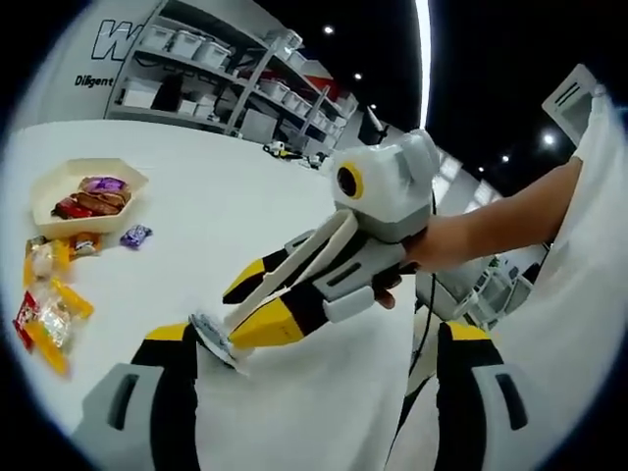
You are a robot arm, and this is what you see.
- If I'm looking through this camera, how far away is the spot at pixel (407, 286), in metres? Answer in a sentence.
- In this image, the depth of the spot at pixel (407, 286) is roughly 0.445 metres.
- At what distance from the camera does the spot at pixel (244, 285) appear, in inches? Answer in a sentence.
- Looking through the camera, the spot at pixel (244, 285) is about 6.4 inches away.
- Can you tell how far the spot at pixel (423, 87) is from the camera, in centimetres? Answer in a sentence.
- The distance from the camera to the spot at pixel (423, 87) is 233.2 centimetres.
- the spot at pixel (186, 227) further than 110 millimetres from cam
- yes
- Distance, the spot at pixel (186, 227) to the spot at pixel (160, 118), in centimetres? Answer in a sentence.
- The distance separating the spot at pixel (186, 227) and the spot at pixel (160, 118) is roughly 256.0 centimetres.
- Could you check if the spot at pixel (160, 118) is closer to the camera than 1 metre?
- no
